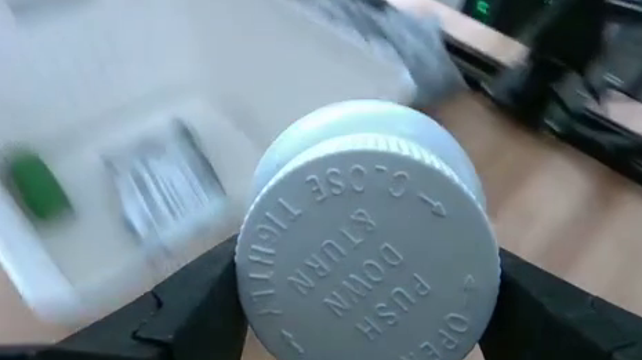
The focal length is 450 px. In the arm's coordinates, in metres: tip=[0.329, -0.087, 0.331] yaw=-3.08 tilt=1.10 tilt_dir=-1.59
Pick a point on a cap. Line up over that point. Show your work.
Cap: at (370, 262)
Spot straight below the gripper: (364, 261)
Offset right in the picture: about -0.004 m
Offset up in the picture: about -0.014 m
Picture right, in the arm's axes = (cos(yaw), sin(yaw)) = (cos(-3.08), sin(-3.08)) = (-0.998, -0.062)
Picture up, in the arm's axes = (-sin(yaw), cos(yaw)) = (0.062, -0.998)
Move = offset right * picture right + offset up * picture up = -0.004 * (-0.998, -0.062) + (-0.014) * (0.062, -0.998) = (0.003, 0.014) m
New position = tip + move = (0.329, -0.087) + (0.003, 0.014) = (0.332, -0.073) m
Distance to move = sqrt(0.003^2 + 0.014^2) = 0.014 m
Lined up before moving (within 0.02 m)? 0.014 < 0.02, so yes
